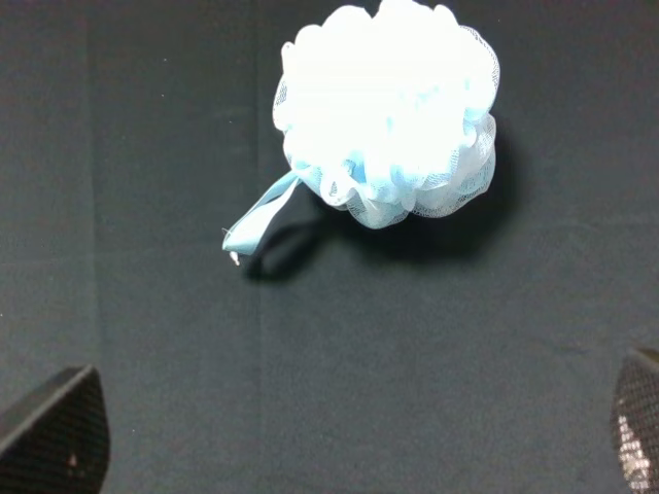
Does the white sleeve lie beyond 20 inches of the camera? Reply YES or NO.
I don't see the white sleeve anywhere in the frame.
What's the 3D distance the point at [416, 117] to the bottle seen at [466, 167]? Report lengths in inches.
No bottle in view, so I can't say.
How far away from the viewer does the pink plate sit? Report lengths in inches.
I don't see any pink plate in this image.
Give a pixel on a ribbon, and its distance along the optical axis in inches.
[257, 218], 14.6 inches
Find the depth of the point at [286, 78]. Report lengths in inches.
About 13.9 inches.
